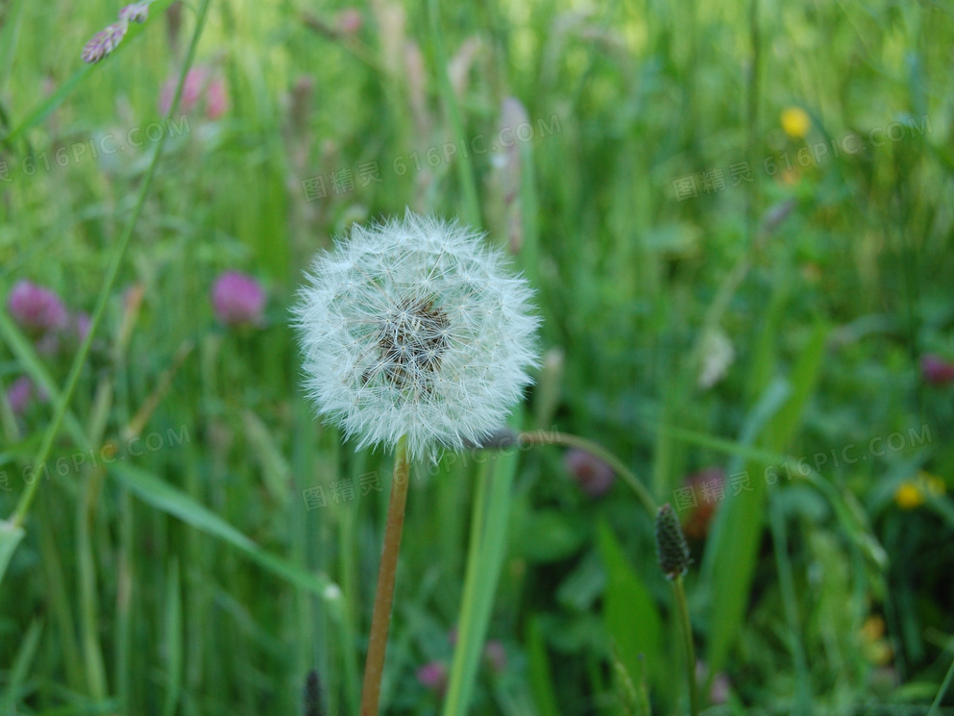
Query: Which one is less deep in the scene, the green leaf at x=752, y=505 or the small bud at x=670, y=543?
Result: The small bud.
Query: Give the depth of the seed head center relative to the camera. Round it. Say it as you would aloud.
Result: Twenty-one centimetres.
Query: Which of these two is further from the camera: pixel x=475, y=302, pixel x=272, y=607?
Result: Pixel x=272, y=607.
